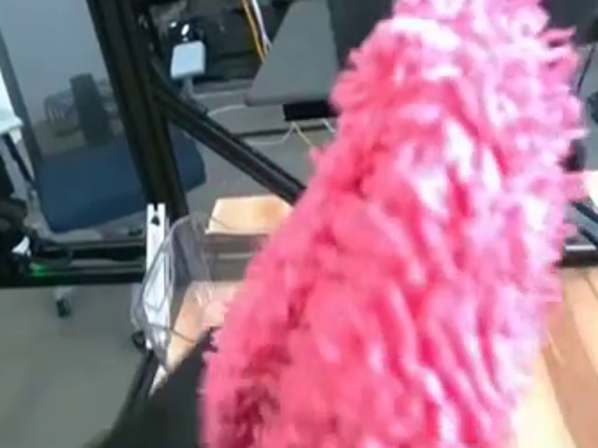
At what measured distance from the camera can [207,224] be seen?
591mm

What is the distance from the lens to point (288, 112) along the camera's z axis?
3.209ft

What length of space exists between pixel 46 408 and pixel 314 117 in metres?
1.223

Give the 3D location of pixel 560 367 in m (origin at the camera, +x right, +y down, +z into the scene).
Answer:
(0.215, 0.122, 0.512)

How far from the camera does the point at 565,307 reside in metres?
0.573

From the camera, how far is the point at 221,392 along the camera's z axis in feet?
0.201

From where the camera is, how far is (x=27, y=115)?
1.861 metres

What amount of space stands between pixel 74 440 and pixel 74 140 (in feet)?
3.354

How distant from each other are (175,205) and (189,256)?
58 millimetres

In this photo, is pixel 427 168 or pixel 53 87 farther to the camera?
pixel 53 87

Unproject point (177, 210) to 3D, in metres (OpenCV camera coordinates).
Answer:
(-0.132, -0.014, 0.607)

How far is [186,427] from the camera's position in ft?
0.214

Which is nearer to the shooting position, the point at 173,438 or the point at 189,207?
the point at 173,438

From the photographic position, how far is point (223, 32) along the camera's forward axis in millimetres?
3391

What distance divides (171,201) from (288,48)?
0.675 metres

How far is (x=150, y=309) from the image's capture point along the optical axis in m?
0.590

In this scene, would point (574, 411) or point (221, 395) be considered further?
point (574, 411)
